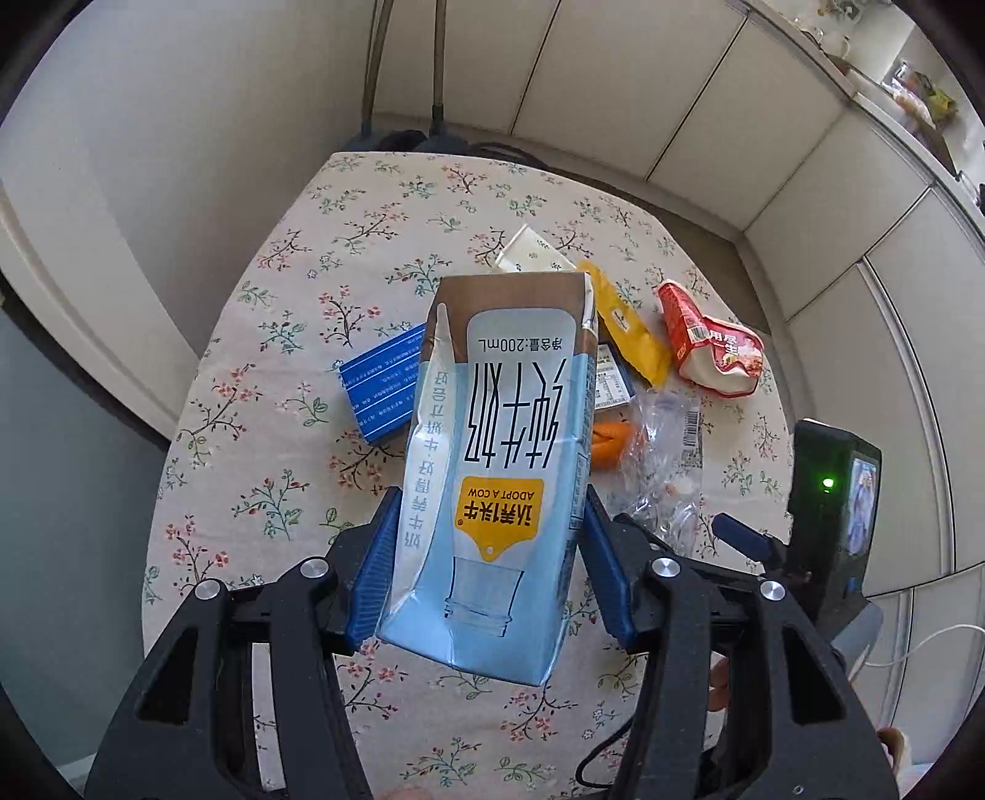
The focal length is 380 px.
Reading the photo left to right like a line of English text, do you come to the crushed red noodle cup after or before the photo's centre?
After
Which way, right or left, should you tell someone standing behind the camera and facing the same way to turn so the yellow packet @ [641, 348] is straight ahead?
Right
